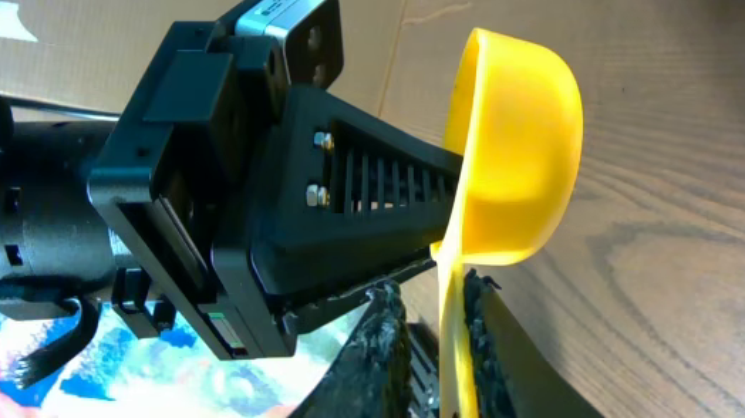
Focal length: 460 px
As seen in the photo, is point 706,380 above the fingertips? no
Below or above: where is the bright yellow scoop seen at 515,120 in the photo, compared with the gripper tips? above
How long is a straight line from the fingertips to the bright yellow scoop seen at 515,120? 5.2 centimetres
